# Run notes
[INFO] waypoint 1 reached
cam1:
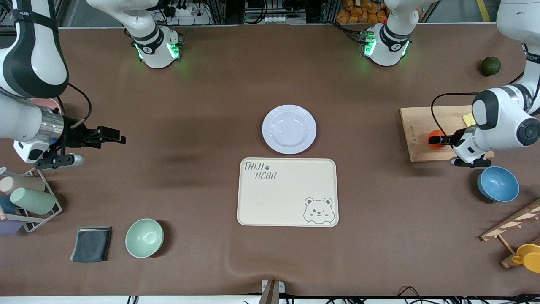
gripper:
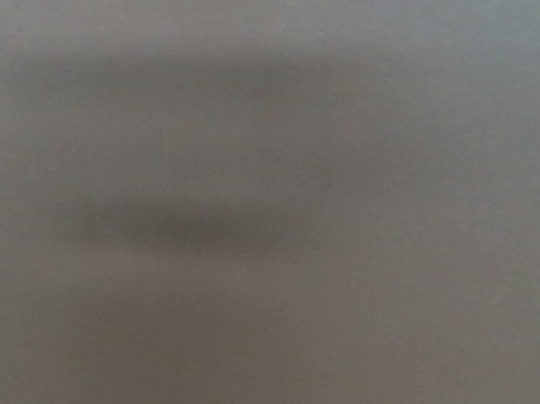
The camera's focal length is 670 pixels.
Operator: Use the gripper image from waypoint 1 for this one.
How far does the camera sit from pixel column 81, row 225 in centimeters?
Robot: 46.4 cm
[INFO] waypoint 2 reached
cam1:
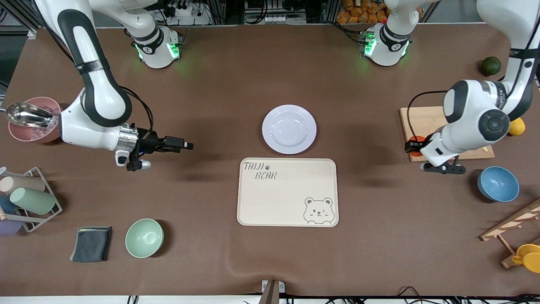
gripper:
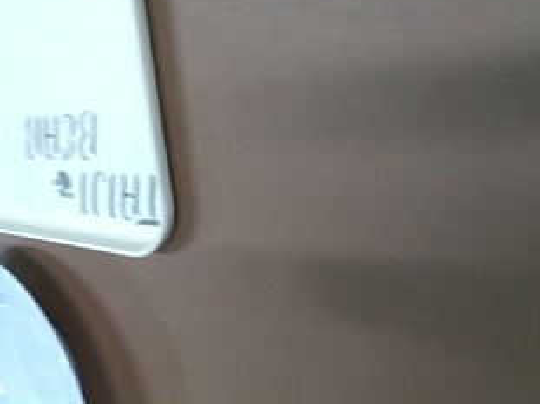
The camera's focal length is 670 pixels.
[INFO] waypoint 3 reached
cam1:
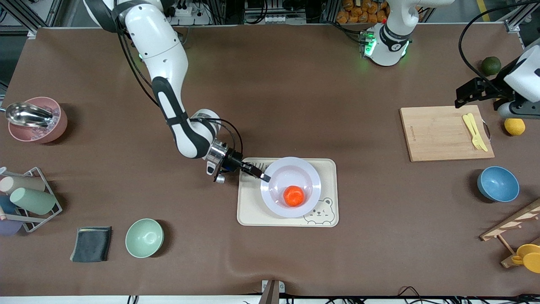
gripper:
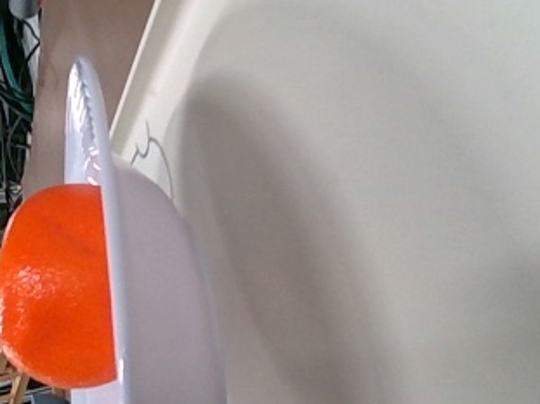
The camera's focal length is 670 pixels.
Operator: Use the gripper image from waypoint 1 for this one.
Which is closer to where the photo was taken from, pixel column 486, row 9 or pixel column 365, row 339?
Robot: Pixel column 486, row 9
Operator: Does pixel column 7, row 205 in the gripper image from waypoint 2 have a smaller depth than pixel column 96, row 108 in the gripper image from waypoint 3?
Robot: No
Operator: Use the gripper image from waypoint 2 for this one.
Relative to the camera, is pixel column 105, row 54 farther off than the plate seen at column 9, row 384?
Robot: No
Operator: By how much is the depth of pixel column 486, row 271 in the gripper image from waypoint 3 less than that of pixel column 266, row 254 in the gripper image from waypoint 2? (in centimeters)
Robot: 19.9 cm
